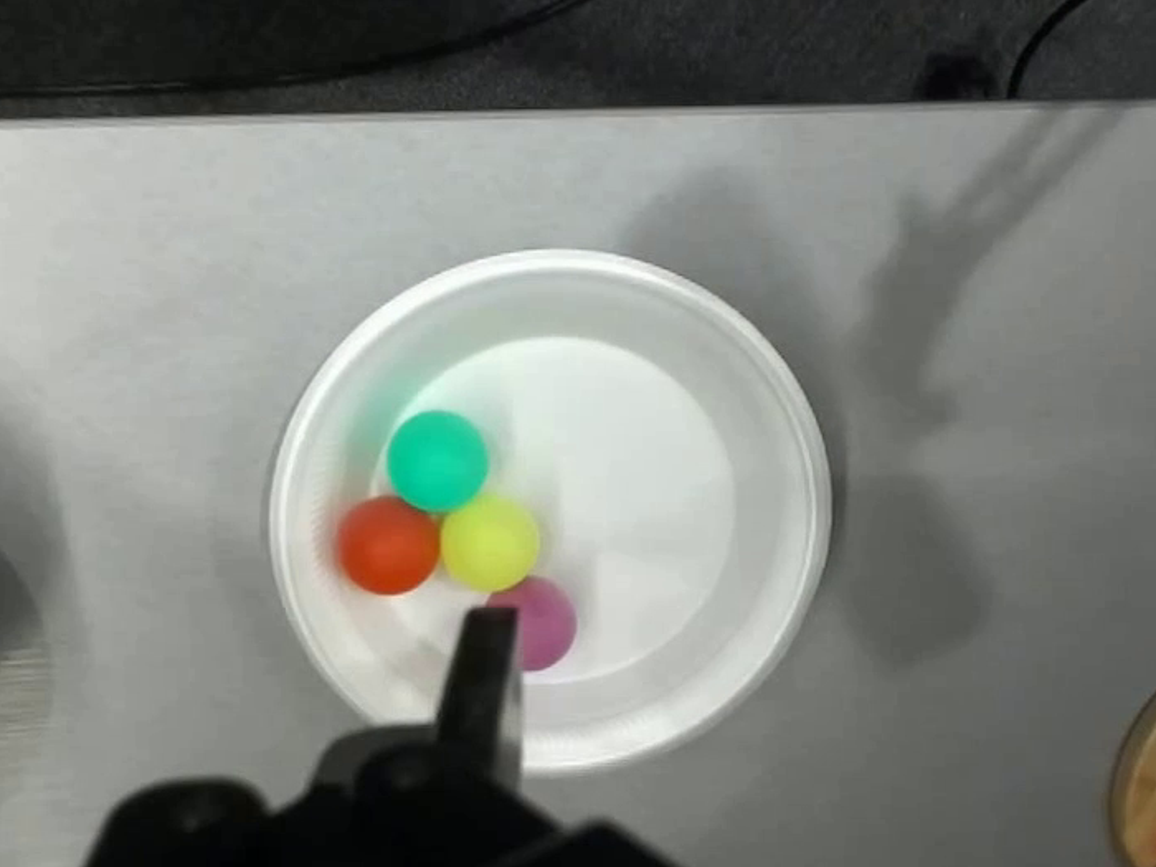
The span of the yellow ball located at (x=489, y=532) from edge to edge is 39 mm.
